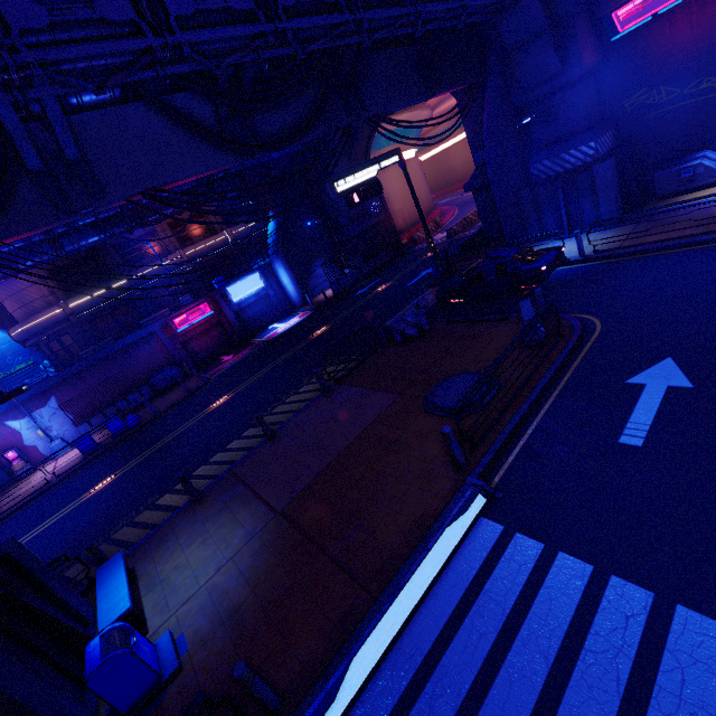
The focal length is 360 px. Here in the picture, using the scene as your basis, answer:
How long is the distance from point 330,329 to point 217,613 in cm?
1688

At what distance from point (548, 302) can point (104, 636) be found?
12.1 m

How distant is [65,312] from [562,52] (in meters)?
35.2

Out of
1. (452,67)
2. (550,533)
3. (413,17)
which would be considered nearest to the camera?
(550,533)

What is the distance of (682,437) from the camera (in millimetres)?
6301

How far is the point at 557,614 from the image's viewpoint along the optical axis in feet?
16.1

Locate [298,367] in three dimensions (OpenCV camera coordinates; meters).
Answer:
(-3.15, 0.50, 18.83)

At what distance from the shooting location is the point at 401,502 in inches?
298

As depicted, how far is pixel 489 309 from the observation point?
14.6m

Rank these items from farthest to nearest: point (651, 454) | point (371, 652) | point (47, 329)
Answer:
1. point (47, 329)
2. point (651, 454)
3. point (371, 652)

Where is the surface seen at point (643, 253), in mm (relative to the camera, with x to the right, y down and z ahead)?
(10342, -3785, 12953)

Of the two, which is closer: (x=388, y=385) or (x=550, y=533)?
(x=550, y=533)

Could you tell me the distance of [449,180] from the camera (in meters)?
69.2

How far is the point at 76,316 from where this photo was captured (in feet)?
94.0

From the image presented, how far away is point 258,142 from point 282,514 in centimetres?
1063

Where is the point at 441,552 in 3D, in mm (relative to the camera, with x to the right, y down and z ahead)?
(1463, 3408, 6285)

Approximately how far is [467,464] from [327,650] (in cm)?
418

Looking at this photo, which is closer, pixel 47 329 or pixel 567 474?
pixel 567 474

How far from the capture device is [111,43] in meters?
5.97

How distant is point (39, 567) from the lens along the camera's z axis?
8.03m

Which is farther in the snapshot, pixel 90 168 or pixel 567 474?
pixel 90 168

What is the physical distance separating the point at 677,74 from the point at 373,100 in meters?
12.9

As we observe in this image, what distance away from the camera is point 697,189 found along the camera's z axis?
50.1 ft
